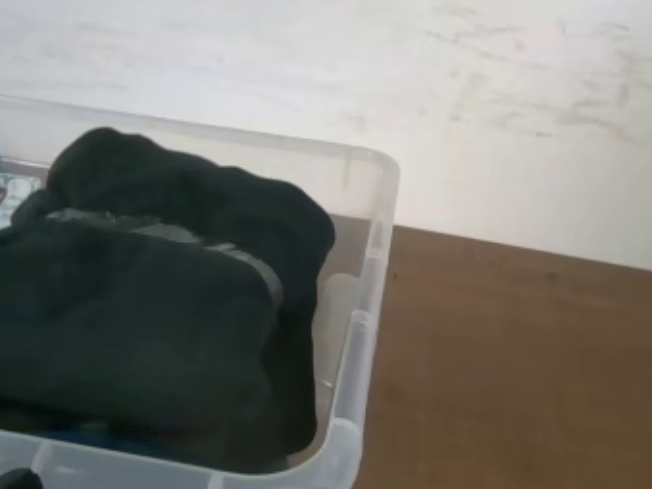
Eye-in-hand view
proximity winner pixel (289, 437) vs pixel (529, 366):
pixel (289, 437)
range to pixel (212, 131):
15.5in
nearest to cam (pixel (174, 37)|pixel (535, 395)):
pixel (535, 395)
